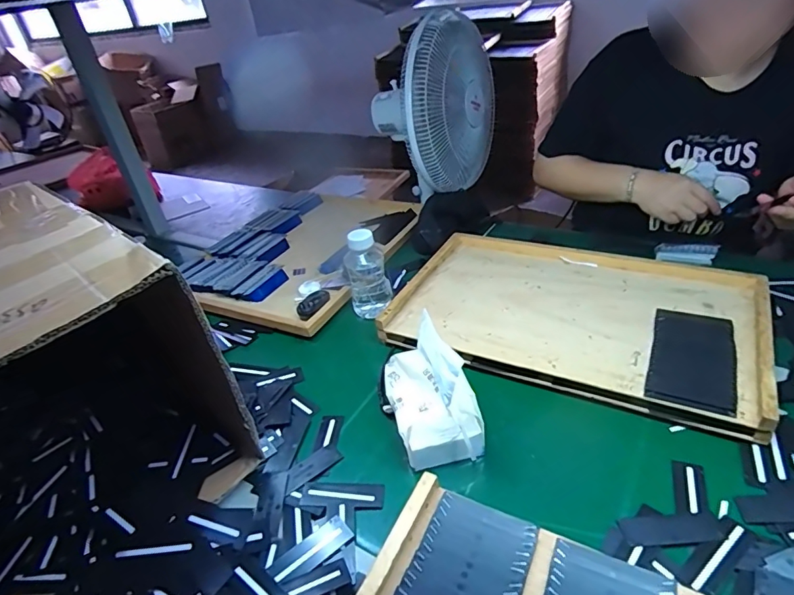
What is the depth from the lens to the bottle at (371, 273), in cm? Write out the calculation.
Opposite edges: (357, 228), (375, 318)
True span parallel to the image plane ≈ 15.4 cm
Span in pixels = √((375 − 357)² + (318 − 228)²) = 92 px
Focal length ≈ 480 px
Depth = focal length × true span / span in pixels = 480 × 15.4 / 92 = 80.3 cm
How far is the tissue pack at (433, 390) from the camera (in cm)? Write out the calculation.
Opposite edges: (422, 310), (474, 460)
True span parallel to the image plane ≈ 19.4 cm
Span in pixels = √((474 − 422)² + (460 − 310)²) = 159 px
Depth = focal length × true span / span in pixels = 480 × 19.4 / 159 = 58.6 cm
